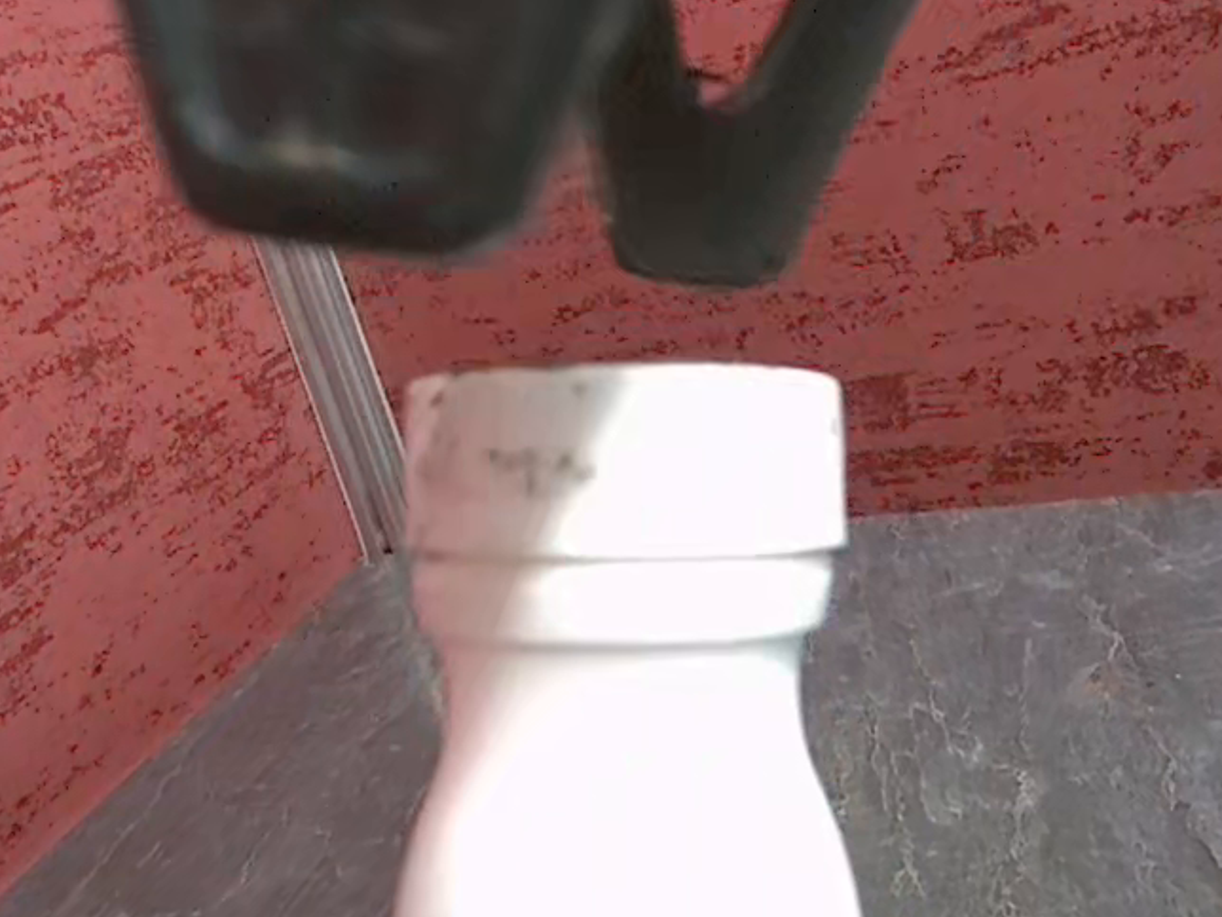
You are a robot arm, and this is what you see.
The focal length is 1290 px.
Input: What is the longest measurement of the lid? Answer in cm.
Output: 2.9 centimeters
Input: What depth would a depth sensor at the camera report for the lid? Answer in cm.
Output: 7.9 centimeters
